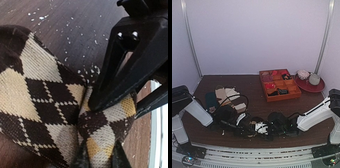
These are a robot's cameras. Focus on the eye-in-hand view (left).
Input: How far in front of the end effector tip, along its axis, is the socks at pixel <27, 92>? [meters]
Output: About 0.011 m
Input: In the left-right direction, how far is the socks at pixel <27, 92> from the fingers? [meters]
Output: 0.053 m to the left
